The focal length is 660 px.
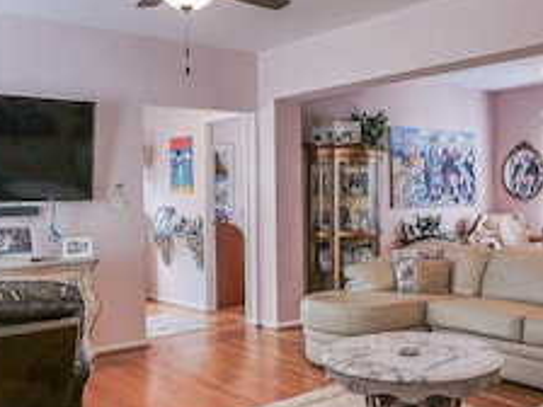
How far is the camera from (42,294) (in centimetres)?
273

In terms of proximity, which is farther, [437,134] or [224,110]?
[437,134]

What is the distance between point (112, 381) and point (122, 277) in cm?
111

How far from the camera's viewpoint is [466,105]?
801cm

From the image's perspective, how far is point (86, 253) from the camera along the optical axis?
5.30 meters

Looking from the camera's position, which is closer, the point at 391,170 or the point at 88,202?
the point at 88,202

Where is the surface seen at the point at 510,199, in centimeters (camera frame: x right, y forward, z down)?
(306, 807, -5)

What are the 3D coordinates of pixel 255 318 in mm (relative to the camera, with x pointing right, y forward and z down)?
(-115, 6374, 1105)

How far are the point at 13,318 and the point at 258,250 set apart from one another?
386 centimetres

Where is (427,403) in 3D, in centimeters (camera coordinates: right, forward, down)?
(72, 291, 91)

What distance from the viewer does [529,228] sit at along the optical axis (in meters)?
7.75

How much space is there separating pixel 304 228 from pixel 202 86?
5.45 ft

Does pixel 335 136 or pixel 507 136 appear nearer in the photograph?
pixel 335 136

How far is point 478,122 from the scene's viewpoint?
813 cm

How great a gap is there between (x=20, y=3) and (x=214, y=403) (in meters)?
3.06

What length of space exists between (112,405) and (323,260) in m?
2.98

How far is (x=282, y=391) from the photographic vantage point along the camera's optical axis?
13.8ft

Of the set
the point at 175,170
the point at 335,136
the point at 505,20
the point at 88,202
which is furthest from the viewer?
the point at 175,170

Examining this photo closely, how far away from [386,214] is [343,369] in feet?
14.9

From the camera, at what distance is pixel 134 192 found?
564cm

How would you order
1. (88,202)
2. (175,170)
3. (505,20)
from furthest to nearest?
(175,170)
(88,202)
(505,20)

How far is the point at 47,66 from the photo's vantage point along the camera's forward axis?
17.4 ft

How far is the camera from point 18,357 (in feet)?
8.74
